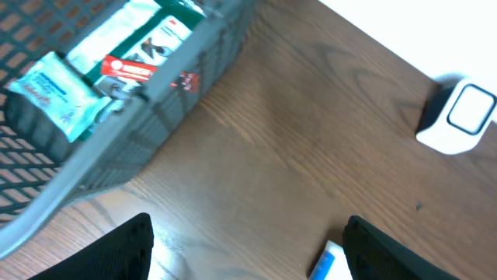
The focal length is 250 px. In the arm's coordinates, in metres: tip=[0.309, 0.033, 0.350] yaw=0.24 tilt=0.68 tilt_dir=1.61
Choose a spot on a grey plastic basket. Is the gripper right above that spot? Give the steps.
Grey plastic basket: at (33, 148)
Where the gripper would land: (216, 200)
Offset right in the picture ≈ -0.279 m
Offset up in the picture ≈ 0.075 m
Picture right, in the arm's axes = (cos(yaw), sin(yaw)) = (cos(0.24), sin(0.24)) = (0.971, 0.238)
Picture up, in the arm's axes = (-sin(yaw), cos(yaw)) = (-0.238, 0.971)
Move = offset right × picture right + offset up × picture up = -0.279 × (0.971, 0.238) + 0.075 × (-0.238, 0.971) = (-0.289, 0.006) m
Goal = tip + move = (0.309, 0.033) + (-0.289, 0.006) = (0.020, 0.039) m
Length of the move = √((-0.289)² + 0.006²) = 0.289 m
Lined up (within 0.02 m)? 0.289 ≥ 0.02, so no
